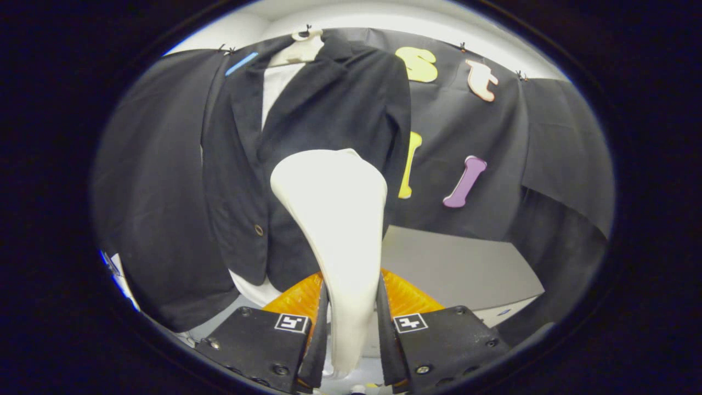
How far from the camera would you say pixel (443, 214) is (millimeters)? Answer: 787
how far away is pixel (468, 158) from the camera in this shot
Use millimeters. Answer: 640
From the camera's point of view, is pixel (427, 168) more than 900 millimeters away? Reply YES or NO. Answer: NO.
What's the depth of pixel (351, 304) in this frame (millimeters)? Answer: 103
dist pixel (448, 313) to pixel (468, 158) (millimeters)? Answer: 781
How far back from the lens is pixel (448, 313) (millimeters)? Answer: 61
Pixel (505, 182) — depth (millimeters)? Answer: 648
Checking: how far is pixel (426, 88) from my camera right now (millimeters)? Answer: 530
